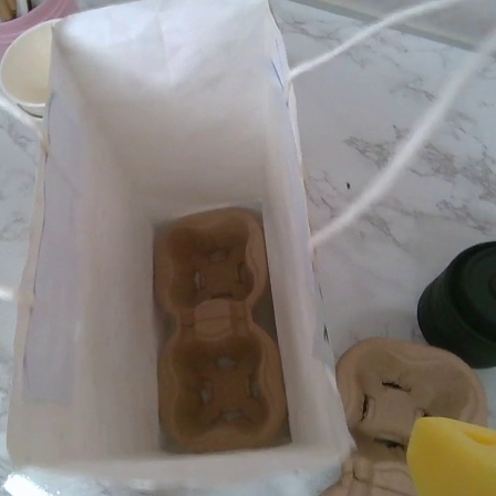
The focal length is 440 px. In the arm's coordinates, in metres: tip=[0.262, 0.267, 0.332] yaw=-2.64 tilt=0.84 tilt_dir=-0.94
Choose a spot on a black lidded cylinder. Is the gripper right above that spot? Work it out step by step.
Black lidded cylinder: pixel (489, 305)
Spot straight below the gripper: (244, 449)
Offset right in the picture ≈ 0.183 m
Offset up in the picture ≈ 0.097 m
Picture right, in the arm's axes = (cos(yaw), sin(yaw)) = (cos(-2.64), sin(-2.64)) = (-0.877, -0.481)
Picture up, in the arm's axes = (-sin(yaw), cos(yaw)) = (0.481, -0.877)
Move = offset right × picture right + offset up × picture up = 0.183 × (-0.877, -0.481) + 0.097 × (0.481, -0.877) = (-0.114, -0.173) m
Goal = tip + move = (0.262, 0.267) + (-0.114, -0.173) = (0.148, 0.094) m
Distance to move = √((-0.114)² + (-0.173)²) = 0.207 m
Lined up (within 0.02 m)? 0.207 ≥ 0.02, so no
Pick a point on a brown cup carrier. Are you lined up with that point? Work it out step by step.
Brown cup carrier: pixel (220, 338)
Spot straight below the gripper: (244, 449)
Offset right in the picture ≈ -0.016 m
Offset up in the picture ≈ 0.089 m
Picture right, in the arm's axes = (cos(yaw), sin(yaw)) = (cos(-2.64), sin(-2.64)) = (-0.877, -0.481)
Picture up, in the arm's axes = (-sin(yaw), cos(yaw)) = (0.481, -0.877)
Move = offset right × picture right + offset up × picture up = -0.016 × (-0.877, -0.481) + 0.089 × (0.481, -0.877) = (0.057, -0.070) m
Goal = tip + move = (0.262, 0.267) + (0.057, -0.070) = (0.319, 0.197) m
Distance to move = √(0.057² + (-0.070)²) = 0.090 m
Lined up (within 0.02 m)? 0.090 ≥ 0.02, so no
